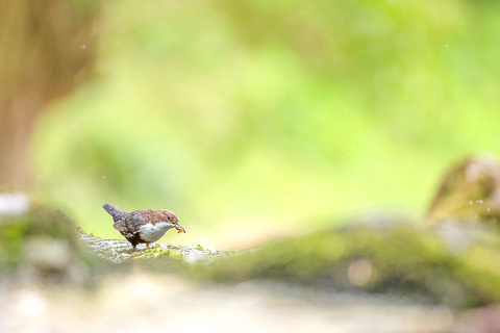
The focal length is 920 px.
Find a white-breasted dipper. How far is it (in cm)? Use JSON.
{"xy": [143, 224], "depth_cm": 190.4}
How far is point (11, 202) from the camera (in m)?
1.716
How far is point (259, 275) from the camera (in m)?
1.599
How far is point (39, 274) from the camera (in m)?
1.570
